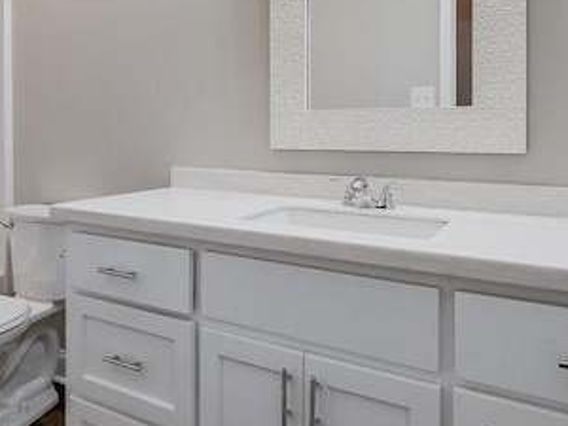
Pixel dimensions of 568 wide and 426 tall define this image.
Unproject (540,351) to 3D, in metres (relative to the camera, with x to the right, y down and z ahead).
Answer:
(0.40, 0.21, 0.93)

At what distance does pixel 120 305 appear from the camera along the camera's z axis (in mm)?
1352

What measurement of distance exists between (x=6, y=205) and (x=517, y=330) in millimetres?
2230

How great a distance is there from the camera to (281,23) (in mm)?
1612

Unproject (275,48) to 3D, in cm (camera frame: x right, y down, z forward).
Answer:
(-3, -53, 163)

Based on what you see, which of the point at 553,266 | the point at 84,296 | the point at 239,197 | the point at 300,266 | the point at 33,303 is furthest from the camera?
the point at 33,303

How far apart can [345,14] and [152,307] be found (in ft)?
3.28

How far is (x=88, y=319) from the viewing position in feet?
4.65

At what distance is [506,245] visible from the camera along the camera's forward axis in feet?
3.41

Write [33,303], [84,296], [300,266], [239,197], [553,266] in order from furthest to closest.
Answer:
[33,303] > [239,197] > [84,296] > [300,266] > [553,266]

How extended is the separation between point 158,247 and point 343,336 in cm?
48

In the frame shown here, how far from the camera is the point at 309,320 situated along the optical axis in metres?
1.12

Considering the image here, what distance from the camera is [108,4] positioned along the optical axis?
198 centimetres

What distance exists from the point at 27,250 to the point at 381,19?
5.31ft

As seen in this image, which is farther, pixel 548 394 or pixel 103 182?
pixel 103 182

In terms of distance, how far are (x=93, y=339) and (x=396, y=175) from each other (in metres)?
0.96

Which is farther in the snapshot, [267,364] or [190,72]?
[190,72]

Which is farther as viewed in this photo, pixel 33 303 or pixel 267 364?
pixel 33 303

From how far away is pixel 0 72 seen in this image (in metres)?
2.30

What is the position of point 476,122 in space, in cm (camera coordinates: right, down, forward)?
(49, -24, 143)

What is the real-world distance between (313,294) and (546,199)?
67 centimetres

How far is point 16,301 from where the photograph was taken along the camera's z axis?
1.94 m

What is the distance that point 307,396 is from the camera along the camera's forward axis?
113cm
